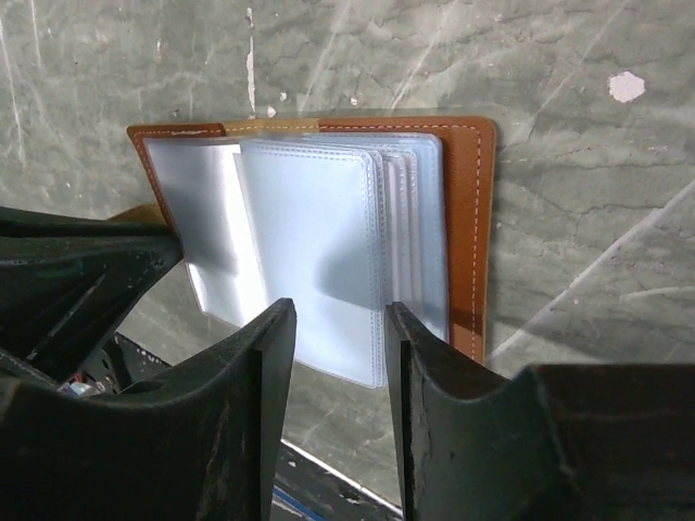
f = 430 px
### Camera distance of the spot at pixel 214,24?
Roughly 6 inches.

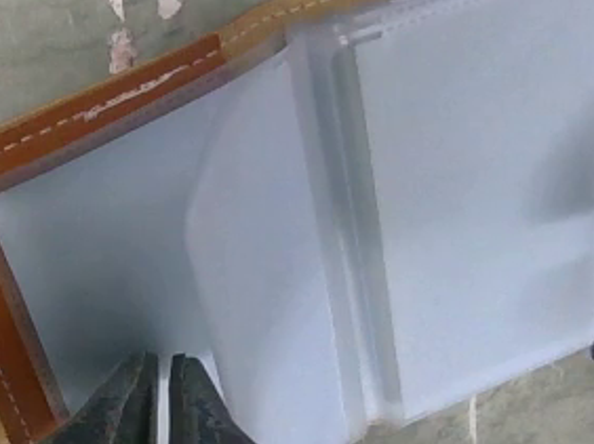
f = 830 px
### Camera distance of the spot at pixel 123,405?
Roughly 4 inches.

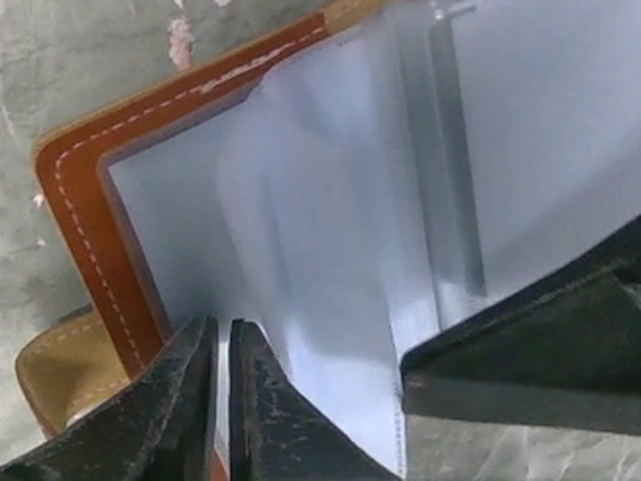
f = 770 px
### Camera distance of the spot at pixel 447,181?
Roughly 6 inches.

